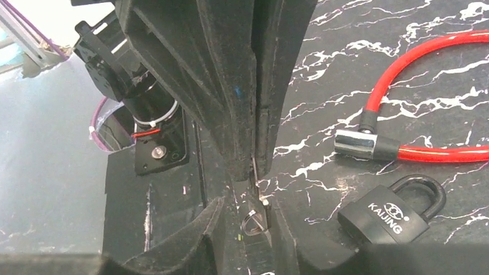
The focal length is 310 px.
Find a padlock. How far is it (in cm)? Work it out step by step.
Location: (379, 219)
Edge pixels: (353, 238), (441, 186)
Apparent size = sqrt((441 - 353)**2 + (238 - 186)**2) = 102 px
Physical size ~ 8.9 cm
Depth = focal length * physical size / apparent size = 310 * 8.9 / 102 = 27.0 cm
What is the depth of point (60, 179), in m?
0.414
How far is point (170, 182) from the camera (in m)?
0.365
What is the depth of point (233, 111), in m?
0.112
